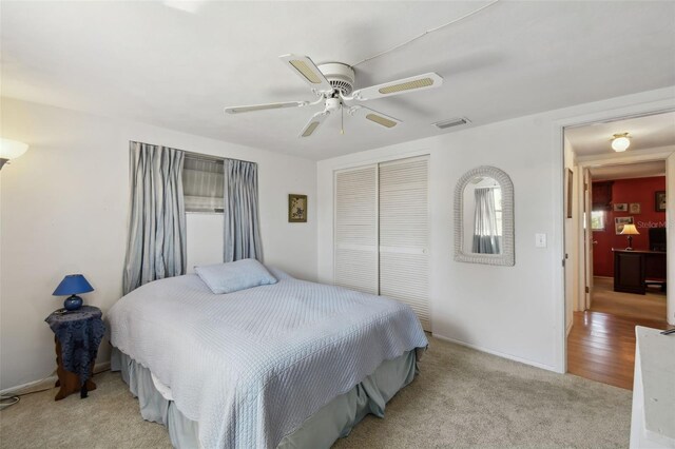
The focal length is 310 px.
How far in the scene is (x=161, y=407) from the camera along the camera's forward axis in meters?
2.01

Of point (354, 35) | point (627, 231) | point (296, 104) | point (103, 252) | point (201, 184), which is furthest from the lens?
point (627, 231)

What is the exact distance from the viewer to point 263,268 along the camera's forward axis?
3.37m

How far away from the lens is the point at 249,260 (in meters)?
3.41

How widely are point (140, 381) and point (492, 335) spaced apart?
305cm

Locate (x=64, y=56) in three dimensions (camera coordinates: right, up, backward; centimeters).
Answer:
(-158, 97, -180)

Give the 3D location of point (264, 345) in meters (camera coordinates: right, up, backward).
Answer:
(-0.38, -0.63, -1.63)

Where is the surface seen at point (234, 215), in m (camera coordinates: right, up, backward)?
(-1.21, 0.11, -3.67)

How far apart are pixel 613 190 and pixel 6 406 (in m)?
9.21

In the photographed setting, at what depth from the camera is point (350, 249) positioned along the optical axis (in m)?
4.41

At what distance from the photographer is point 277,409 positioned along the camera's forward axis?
1435 millimetres

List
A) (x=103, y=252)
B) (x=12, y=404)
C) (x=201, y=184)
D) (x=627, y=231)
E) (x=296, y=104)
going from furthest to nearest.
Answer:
1. (x=627, y=231)
2. (x=201, y=184)
3. (x=103, y=252)
4. (x=12, y=404)
5. (x=296, y=104)

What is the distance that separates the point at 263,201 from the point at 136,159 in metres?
1.46

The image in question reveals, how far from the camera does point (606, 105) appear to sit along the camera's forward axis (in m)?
2.45

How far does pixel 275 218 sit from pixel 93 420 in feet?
8.65

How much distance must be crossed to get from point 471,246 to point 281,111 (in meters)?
2.30

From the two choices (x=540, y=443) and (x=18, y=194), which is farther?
(x=18, y=194)

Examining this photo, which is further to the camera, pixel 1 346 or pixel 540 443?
pixel 1 346

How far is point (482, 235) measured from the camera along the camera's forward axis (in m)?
3.17

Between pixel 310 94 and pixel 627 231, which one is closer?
pixel 310 94

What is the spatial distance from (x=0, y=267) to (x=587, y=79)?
14.6ft

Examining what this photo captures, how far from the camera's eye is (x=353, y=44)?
65.0 inches

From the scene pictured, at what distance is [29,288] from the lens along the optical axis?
8.05 ft
